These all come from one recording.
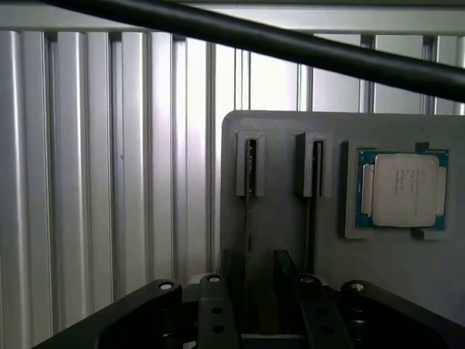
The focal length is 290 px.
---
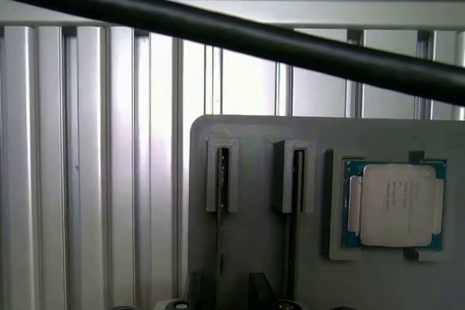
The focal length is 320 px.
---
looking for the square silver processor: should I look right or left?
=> right
